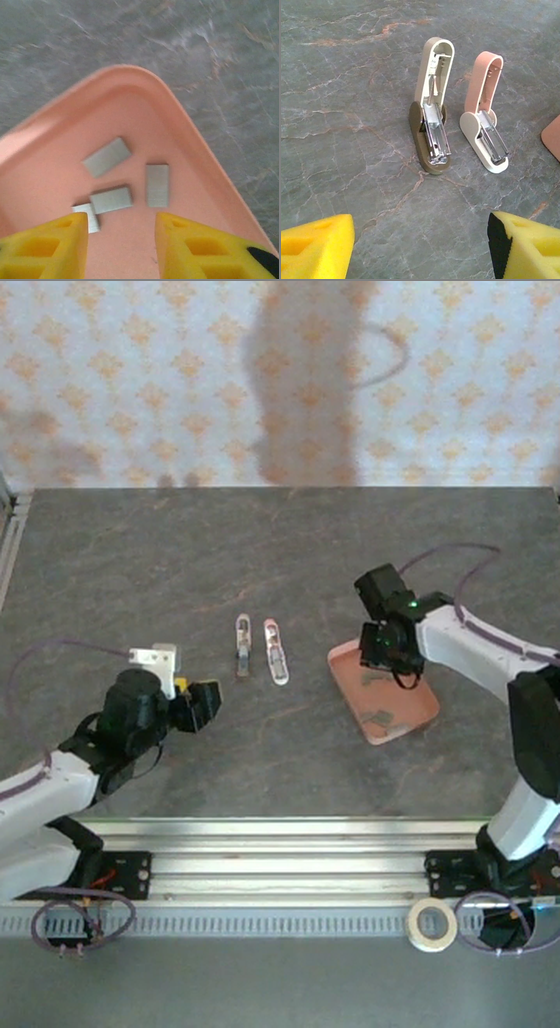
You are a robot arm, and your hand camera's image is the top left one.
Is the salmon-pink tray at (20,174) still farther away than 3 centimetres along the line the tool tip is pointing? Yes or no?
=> Yes
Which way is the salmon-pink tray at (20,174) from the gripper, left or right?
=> Left
